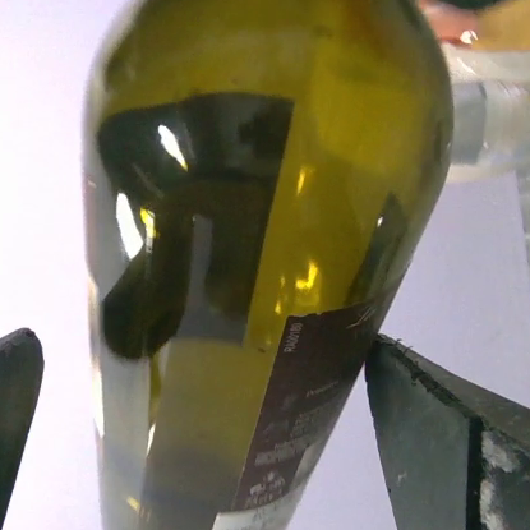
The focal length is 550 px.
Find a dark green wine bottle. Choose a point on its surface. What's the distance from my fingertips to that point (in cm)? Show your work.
Where the fingertips would meet: at (203, 343), depth ~ 14.9 cm
Dark green wine bottle: at (270, 107), depth ~ 8.6 cm
Ahead = object depth - fingertip depth = 8.6 - 14.9 = -6.3 cm
Right of the fingertips ~ 1.3 cm
Down from the fingertips ~ -4.4 cm
Total distance = sqrt(ahead**2 + right**2 + down**2) = sqrt((-6.3)**2 + 1.3**2 + (-4.4)**2) = 7.8 cm
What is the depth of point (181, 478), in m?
0.144
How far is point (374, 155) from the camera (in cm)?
9.3
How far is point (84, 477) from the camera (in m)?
0.573
